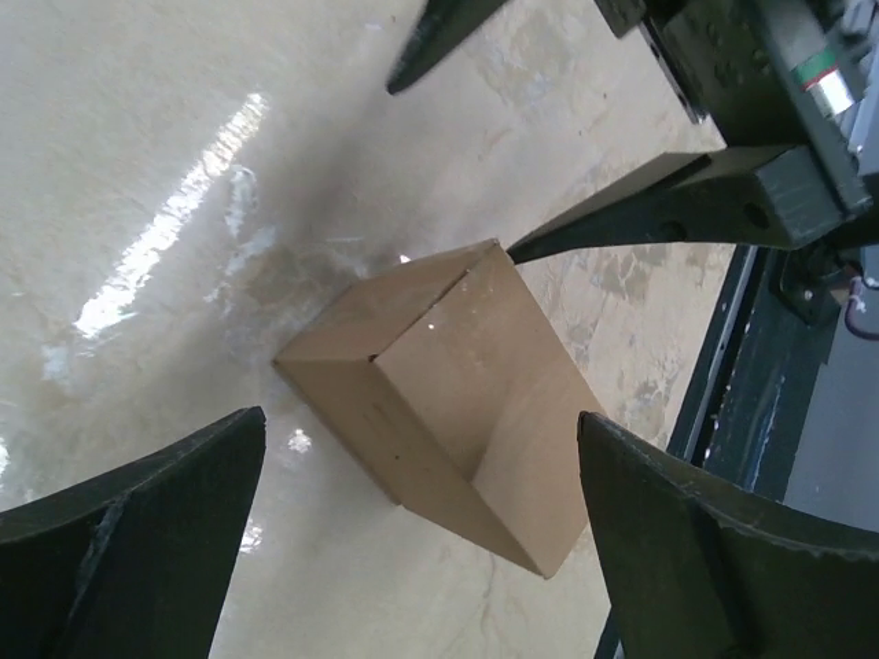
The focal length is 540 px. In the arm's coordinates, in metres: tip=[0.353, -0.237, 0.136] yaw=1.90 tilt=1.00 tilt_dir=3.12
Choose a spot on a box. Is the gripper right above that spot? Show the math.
Box: at (437, 370)
Spot straight below the gripper: (381, 415)
Offset right in the image ~ 0.010 m
Offset up in the image ~ 0.014 m
Image right, in the arm's axes = (cos(yaw), sin(yaw)) = (cos(1.90), sin(1.90)) = (-0.323, 0.946)
Image up, in the arm's axes = (-sin(yaw), cos(yaw)) = (-0.946, -0.323)
Move = offset right * image right + offset up * image up = 0.010 * (-0.323, 0.946) + 0.014 * (-0.946, -0.323) = (-0.016, 0.005) m
Target = tip + move = (0.353, -0.237) + (-0.016, 0.005) = (0.337, -0.232) m
Distance to move = sqrt((-0.016)**2 + 0.005**2) = 0.017 m
Lined up (within 0.02 m)? 0.017 < 0.02, so yes
